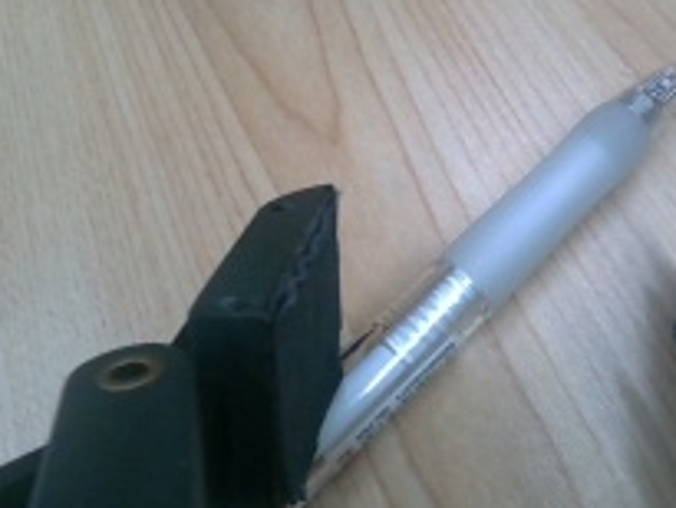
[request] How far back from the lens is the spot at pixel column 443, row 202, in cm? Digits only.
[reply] 12
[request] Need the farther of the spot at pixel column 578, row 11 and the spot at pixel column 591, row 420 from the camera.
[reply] spot at pixel column 578, row 11
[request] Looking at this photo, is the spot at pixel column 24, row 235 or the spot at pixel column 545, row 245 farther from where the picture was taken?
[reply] spot at pixel column 24, row 235
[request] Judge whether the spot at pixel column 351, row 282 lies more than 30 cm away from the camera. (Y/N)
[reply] N
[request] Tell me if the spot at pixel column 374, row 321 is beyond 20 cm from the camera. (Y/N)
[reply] N
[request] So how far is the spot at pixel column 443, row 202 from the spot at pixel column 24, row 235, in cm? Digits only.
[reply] 7
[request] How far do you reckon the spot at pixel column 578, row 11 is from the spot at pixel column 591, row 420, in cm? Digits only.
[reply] 8
